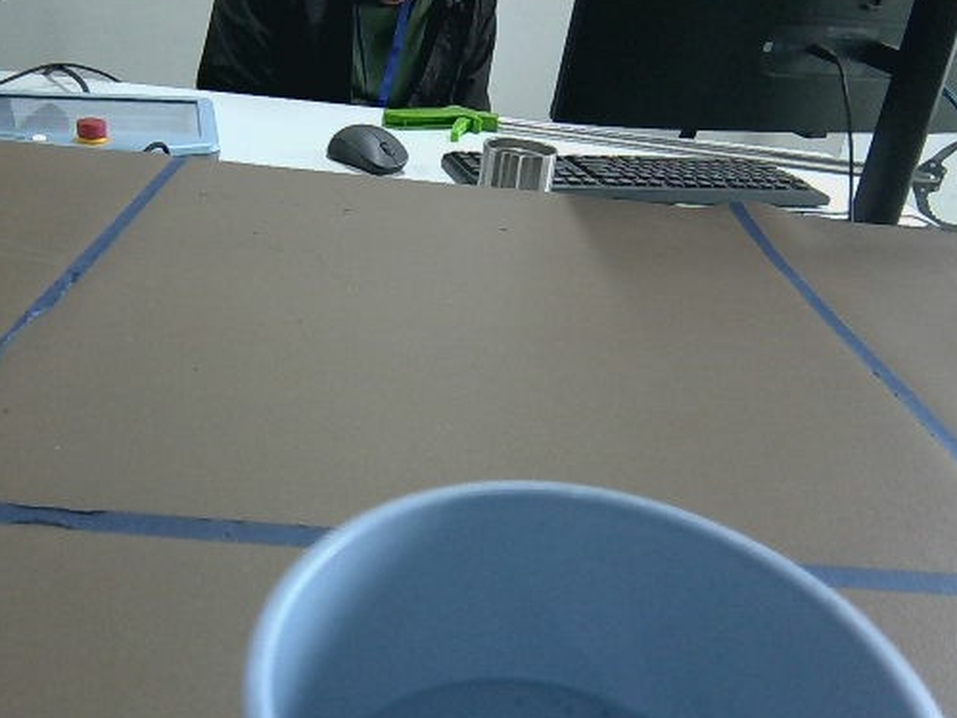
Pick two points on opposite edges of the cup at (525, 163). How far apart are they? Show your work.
Actual size: about 5.4 cm
Edge pixels: (482, 160), (552, 166)
Apparent size = sqrt((552 - 482)^2 + (166 - 160)^2) = 70 px
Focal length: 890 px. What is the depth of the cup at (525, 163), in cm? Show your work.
Depth = focal length * actual size / apparent size = 890 * 5.4 / 70 = 68.7 cm
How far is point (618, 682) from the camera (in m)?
0.15
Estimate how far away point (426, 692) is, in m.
0.16
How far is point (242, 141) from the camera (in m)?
1.06
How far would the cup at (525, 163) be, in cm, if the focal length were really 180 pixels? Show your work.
Depth = focal length * actual size / apparent size = 180 * 5.4 / 70 = 13.9 cm
